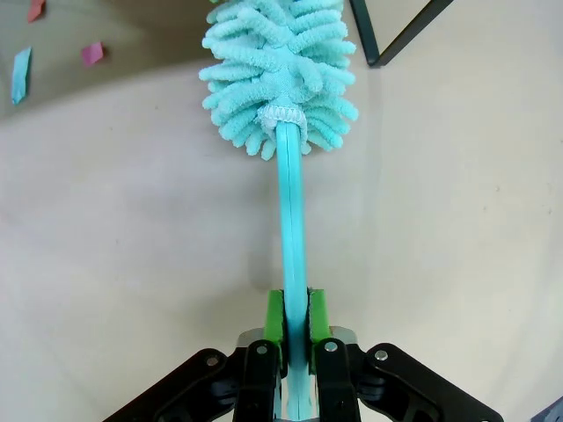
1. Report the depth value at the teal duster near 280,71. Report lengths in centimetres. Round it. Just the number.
12
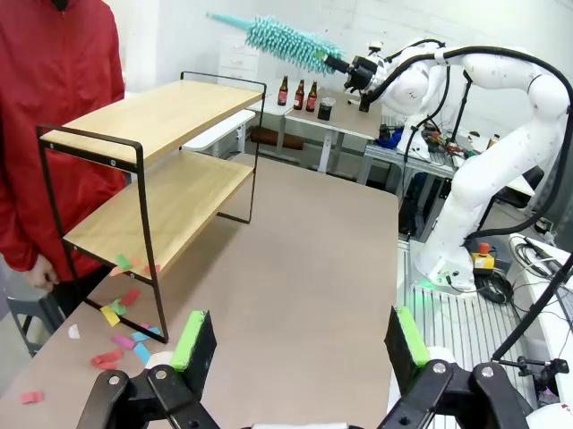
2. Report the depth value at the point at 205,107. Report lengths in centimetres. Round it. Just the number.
50
